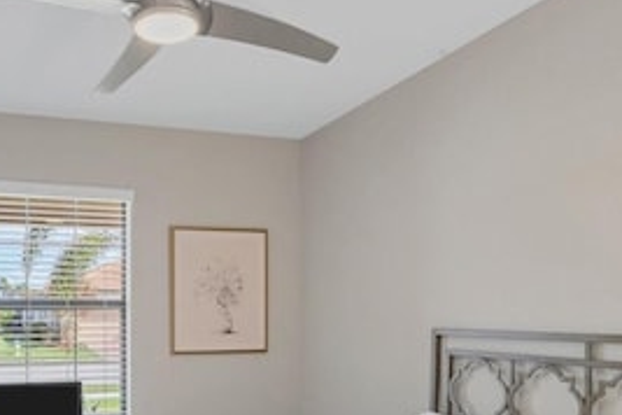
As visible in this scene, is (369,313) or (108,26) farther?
(369,313)

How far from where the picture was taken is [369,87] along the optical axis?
3.67 metres

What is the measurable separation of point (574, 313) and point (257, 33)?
1631mm

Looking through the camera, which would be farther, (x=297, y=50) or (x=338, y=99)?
(x=338, y=99)

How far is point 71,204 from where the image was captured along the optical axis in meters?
3.64

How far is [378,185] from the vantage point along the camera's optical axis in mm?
3731

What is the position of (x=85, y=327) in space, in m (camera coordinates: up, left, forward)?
(-0.76, 1.46, 3.56)

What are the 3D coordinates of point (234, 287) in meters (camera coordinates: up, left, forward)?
(-0.56, 0.55, 4.06)

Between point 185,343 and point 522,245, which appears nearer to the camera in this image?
point 522,245

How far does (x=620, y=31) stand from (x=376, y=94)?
138 centimetres

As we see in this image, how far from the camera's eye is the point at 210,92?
11.4 ft

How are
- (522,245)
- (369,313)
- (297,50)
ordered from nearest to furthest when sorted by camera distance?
1. (297,50)
2. (522,245)
3. (369,313)

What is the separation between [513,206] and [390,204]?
2.69ft

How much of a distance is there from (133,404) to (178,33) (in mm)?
2539

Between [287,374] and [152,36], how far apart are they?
283 cm

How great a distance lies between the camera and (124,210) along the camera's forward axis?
381cm

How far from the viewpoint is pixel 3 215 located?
3.39m

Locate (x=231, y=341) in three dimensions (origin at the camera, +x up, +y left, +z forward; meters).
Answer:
(-0.92, 0.55, 3.99)

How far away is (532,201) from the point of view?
2854 millimetres

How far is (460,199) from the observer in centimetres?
320

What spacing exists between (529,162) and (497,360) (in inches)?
34.0

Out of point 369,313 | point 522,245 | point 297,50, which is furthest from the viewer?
point 369,313

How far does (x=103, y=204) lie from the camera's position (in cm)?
375
